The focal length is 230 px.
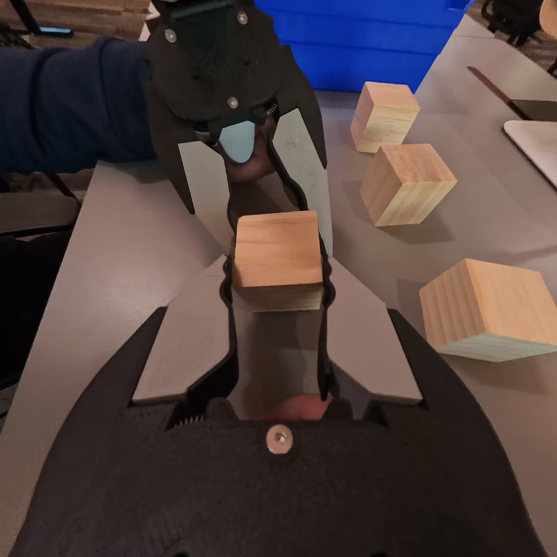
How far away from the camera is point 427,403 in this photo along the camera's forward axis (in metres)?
0.06

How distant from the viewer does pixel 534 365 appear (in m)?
0.18

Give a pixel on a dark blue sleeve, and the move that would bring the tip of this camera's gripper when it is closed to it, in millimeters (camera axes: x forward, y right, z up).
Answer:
[72,105], offset (50, -178, 135)

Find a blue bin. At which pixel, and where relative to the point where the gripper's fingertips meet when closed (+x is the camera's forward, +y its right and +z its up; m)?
[361, 39], offset (0.141, 0.106, 0.287)

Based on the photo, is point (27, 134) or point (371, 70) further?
point (371, 70)

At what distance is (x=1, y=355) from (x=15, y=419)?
17.3cm

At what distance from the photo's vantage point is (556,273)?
221mm

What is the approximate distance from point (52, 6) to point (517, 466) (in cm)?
413.6

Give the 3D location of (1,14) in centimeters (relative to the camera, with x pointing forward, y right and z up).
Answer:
(203.9, -241.3, 230.7)

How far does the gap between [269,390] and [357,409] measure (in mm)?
97

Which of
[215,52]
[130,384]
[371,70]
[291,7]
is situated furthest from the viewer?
[371,70]

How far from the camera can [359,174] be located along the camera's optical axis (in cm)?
26.5

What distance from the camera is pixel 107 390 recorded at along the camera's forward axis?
6.2 centimetres

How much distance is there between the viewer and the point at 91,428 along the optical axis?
0.06 m

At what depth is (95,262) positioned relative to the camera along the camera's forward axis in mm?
185

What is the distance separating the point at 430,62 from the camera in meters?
0.33

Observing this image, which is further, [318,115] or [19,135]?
[19,135]

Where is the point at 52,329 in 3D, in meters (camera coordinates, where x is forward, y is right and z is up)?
(0.159, -0.153, -0.035)

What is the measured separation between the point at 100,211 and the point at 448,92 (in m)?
0.53
